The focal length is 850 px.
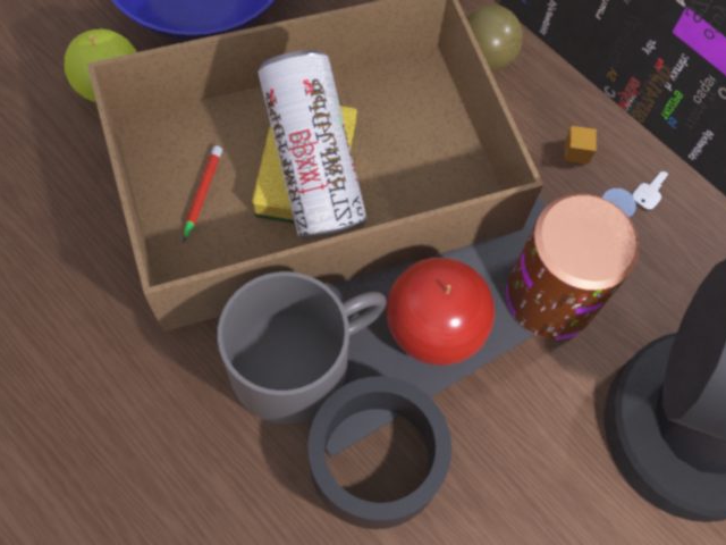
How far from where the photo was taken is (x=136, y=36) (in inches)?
30.13

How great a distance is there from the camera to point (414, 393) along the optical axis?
591 millimetres

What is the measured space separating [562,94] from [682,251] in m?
0.179

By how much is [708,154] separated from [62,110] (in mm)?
896

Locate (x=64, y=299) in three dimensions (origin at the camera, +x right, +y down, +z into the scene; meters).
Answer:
(-0.229, 0.021, 0.662)

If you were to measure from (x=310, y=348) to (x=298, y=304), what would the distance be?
0.117 feet

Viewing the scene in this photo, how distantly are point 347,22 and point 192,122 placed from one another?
15.6 centimetres

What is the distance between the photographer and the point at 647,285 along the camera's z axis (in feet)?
2.255

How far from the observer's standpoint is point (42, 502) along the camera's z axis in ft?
1.972

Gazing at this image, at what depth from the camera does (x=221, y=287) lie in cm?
61.4

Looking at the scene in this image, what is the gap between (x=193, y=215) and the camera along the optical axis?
0.681m

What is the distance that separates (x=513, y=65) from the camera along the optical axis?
772 mm

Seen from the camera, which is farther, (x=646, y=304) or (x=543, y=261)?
(x=646, y=304)

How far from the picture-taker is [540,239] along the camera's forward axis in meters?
0.575

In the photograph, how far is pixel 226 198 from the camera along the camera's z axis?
697mm

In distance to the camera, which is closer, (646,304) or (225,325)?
(225,325)

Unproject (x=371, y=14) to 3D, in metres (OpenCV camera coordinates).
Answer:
(0.007, -0.214, 0.702)

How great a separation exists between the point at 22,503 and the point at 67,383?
0.290 ft

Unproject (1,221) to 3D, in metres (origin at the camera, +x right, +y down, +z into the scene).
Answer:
(-0.286, -0.040, 0.686)

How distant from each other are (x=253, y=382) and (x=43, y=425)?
0.152 metres
